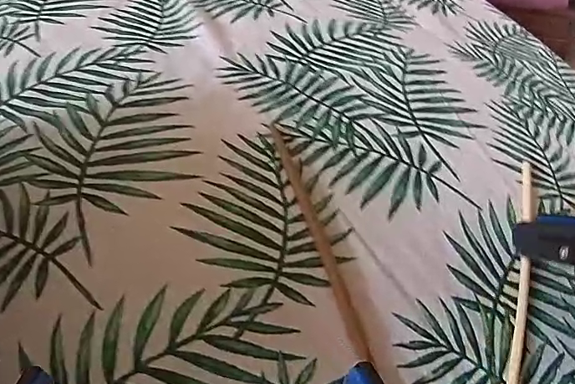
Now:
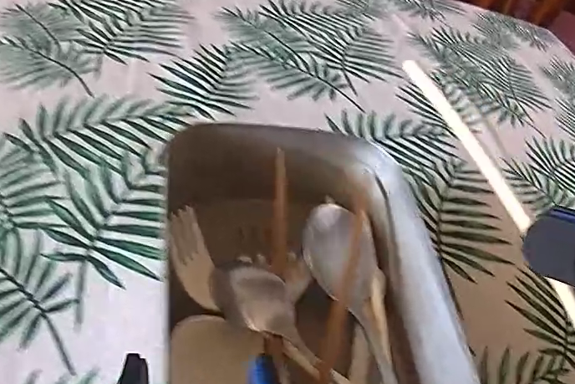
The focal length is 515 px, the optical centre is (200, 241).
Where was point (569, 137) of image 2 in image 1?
[348, 15]
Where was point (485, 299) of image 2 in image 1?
[135, 232]
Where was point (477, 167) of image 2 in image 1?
[177, 75]
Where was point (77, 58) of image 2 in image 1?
out of view
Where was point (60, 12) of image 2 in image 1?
out of view
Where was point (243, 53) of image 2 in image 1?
out of view
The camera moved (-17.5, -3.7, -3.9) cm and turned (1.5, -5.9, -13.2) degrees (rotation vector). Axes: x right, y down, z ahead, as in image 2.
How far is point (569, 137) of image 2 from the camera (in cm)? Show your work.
In image 1: (348, 15)
Lens distortion: too large to triangulate
Depth by eye ≈ 42.4 cm
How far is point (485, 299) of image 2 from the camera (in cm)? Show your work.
In image 1: (135, 232)
Lens distortion: too large to triangulate
Depth by eye ≈ 27.3 cm
